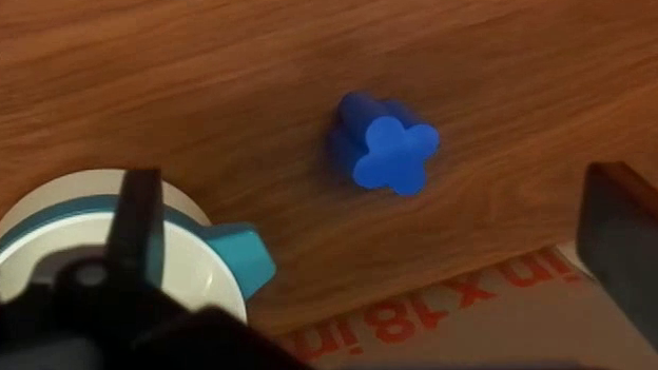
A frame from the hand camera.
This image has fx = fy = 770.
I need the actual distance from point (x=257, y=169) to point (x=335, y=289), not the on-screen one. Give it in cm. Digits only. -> 9
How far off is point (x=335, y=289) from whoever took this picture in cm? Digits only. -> 45
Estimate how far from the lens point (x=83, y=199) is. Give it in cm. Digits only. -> 33
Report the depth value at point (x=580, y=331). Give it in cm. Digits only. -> 45
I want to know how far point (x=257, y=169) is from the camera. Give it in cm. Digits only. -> 40
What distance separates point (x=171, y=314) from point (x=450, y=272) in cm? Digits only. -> 39
